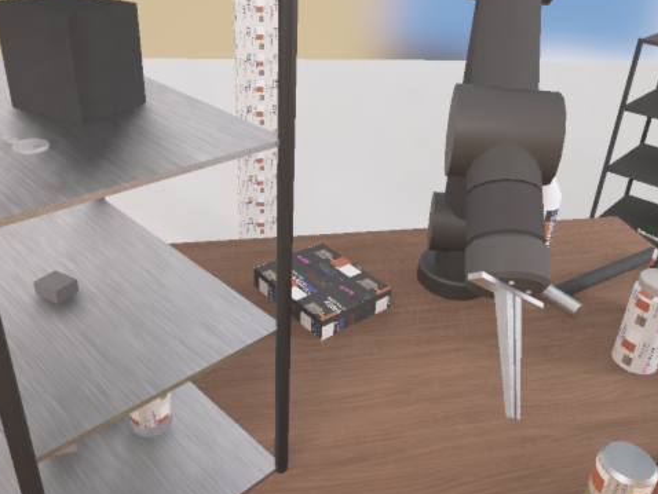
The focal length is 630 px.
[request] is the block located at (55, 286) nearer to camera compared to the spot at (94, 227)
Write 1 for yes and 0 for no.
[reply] 1
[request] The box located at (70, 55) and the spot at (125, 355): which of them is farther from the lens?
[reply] spot at (125, 355)
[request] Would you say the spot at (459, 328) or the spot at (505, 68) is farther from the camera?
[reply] spot at (459, 328)
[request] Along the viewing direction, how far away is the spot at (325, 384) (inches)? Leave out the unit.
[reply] 33.3
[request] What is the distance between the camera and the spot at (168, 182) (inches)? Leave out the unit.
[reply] 113.9
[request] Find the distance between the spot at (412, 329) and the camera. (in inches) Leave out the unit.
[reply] 37.7
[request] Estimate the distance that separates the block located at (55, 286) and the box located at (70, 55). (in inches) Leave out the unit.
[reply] 9.7
